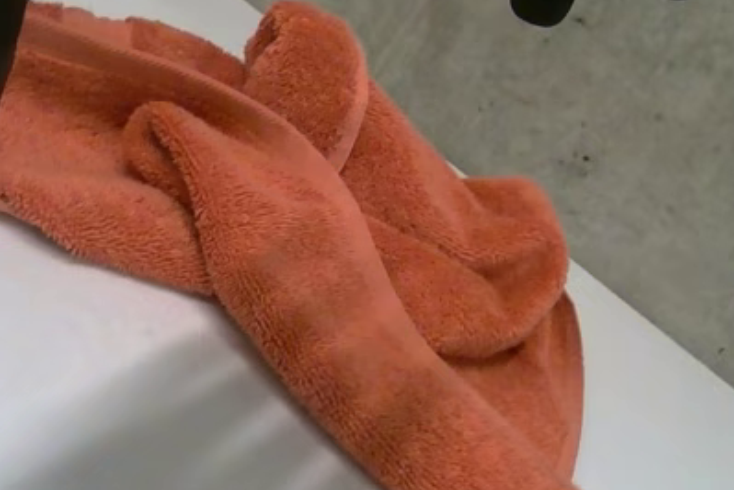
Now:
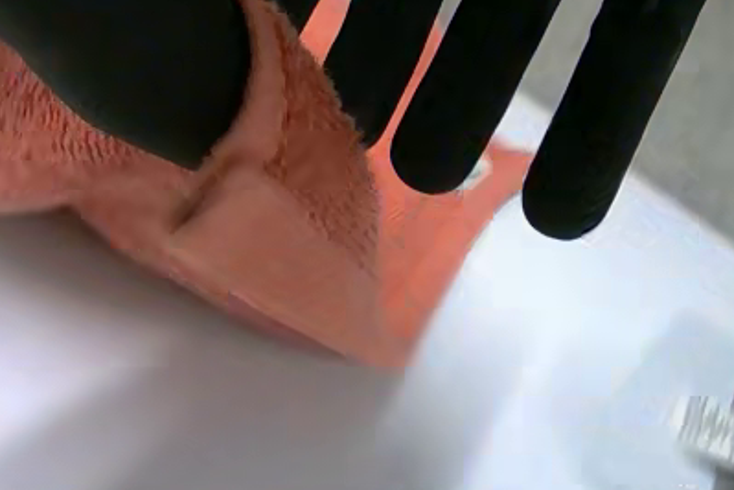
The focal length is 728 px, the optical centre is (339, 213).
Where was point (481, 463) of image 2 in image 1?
out of view
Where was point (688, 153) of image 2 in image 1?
[722, 325]
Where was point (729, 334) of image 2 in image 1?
out of view
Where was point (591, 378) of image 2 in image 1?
out of view
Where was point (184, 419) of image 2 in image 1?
out of view
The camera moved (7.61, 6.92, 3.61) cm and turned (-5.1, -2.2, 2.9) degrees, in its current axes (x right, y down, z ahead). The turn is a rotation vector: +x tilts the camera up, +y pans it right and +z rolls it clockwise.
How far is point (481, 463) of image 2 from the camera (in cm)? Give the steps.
In image 1: out of view, so can't triangulate
Estimated depth ≈ 22.1 cm
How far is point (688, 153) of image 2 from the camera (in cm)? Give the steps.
In image 1: (722, 325)
Lens distortion: small
Corrected for the turn = (722, 325) rotated by (5.1, 2.2, -2.9) degrees = (759, 241)
Disparity in y = 241 − 153 = 88 px
Pixels from centre = 241 − 213 = 28 px
Depth = (focal length × move down − pixels from centre × move ahead) ÷ disparity = (728 × 6.92 − 28 × 3.61) ÷ 88 = (5037.76 − 101.08) ÷ 88 = 4936.68 ÷ 88 = 56.1 cm
